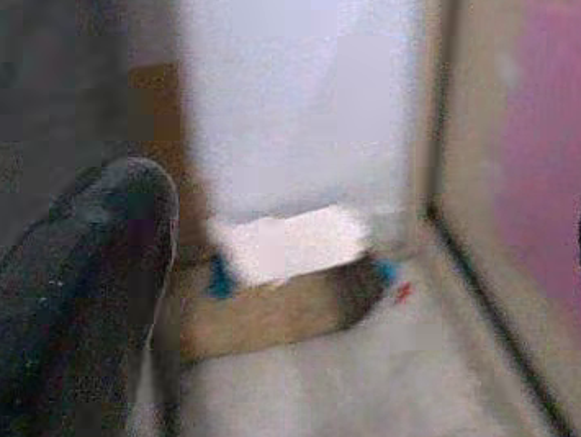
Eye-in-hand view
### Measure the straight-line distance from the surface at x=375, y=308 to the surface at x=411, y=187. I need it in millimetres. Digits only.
220

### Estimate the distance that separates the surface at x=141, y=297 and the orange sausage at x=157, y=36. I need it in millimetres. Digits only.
Not visible.

